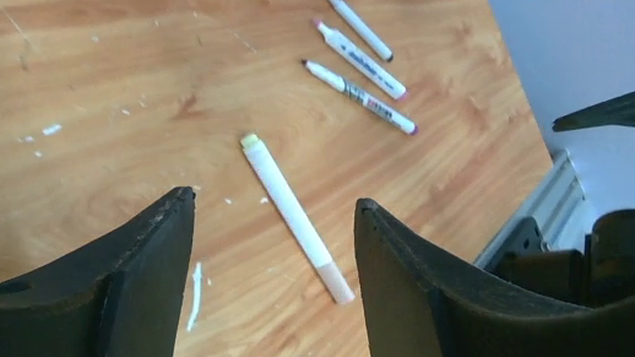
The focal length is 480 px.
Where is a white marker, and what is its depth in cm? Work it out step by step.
Pixel: (265, 168)
Endpoints: (247, 136), (346, 302)
Apparent span = sqrt((346 - 247)^2 + (302 - 136)^2) = 193 px
Actual span: about 12.4 cm
Depth = focal length * actual span / apparent span = 480 * 12.4 / 193 = 30.8 cm
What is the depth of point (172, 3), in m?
0.281
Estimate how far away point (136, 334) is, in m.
0.092
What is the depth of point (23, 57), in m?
0.217
